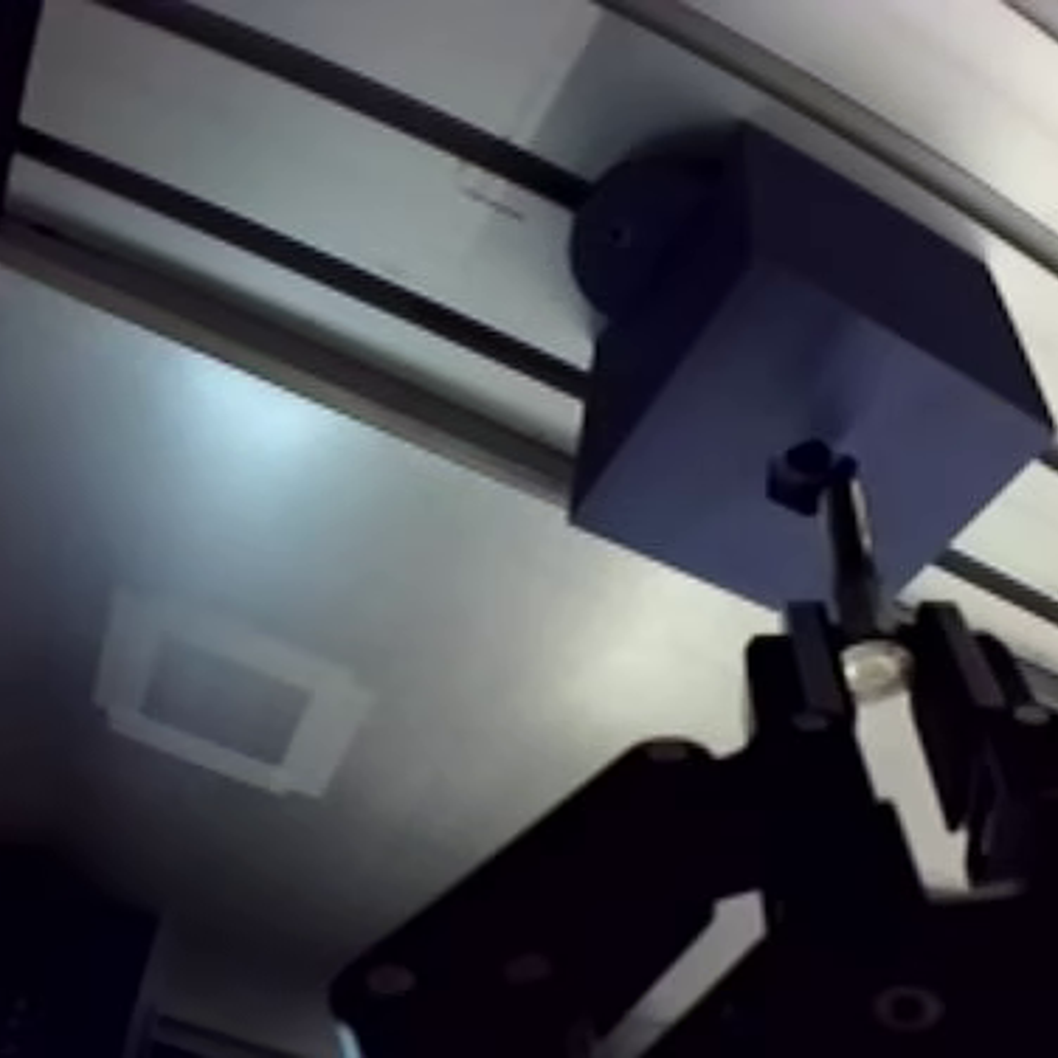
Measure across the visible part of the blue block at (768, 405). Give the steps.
Physical size ≈ 9.6 cm
Endpoints: (675, 566), (885, 206)
Apparent size = √((885 - 675)² + (566 - 206)²) = 417 px
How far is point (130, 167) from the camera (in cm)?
24.9
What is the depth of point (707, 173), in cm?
24.3
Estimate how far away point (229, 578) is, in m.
0.32
